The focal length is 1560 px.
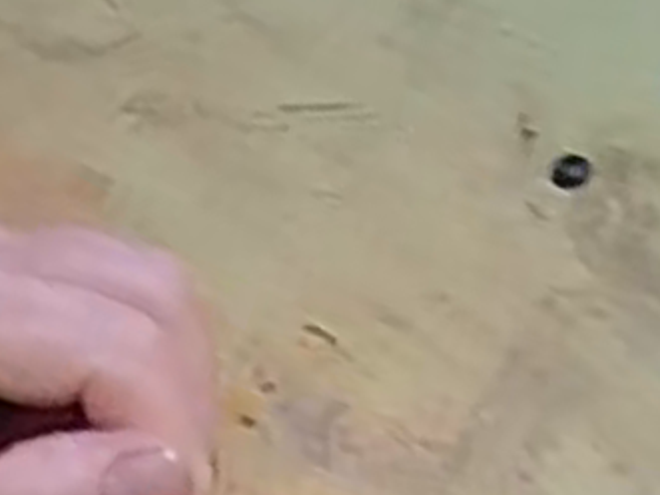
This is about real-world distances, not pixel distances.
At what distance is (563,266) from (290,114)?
91mm

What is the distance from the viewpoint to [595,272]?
0.354 meters

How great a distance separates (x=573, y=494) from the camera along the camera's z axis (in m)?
0.309

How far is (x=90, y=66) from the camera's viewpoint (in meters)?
0.440

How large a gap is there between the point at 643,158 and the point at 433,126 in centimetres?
5.4

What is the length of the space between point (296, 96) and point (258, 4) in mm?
47

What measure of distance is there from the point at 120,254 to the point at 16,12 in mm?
183

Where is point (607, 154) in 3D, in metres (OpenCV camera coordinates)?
(0.069, -0.023, 0.384)

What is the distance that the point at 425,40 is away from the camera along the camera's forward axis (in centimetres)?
42.7

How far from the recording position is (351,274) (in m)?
0.364

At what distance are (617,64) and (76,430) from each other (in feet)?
0.637

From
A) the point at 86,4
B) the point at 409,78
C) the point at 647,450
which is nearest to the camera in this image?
the point at 647,450

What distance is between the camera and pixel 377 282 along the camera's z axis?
359 millimetres

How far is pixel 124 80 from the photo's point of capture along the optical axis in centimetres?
43.4

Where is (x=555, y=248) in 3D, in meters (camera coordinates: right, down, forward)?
(0.052, 0.000, 0.361)

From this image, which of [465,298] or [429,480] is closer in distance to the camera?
[429,480]

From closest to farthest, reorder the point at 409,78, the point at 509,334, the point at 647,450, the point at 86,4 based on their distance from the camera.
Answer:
the point at 647,450
the point at 509,334
the point at 409,78
the point at 86,4

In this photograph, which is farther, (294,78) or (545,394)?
(294,78)

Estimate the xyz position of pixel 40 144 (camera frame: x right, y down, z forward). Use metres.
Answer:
(-0.075, -0.027, 0.419)

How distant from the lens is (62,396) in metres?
0.284

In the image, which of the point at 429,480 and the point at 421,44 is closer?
the point at 429,480

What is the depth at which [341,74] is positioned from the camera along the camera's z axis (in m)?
0.417

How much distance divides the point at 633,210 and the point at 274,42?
0.392 feet
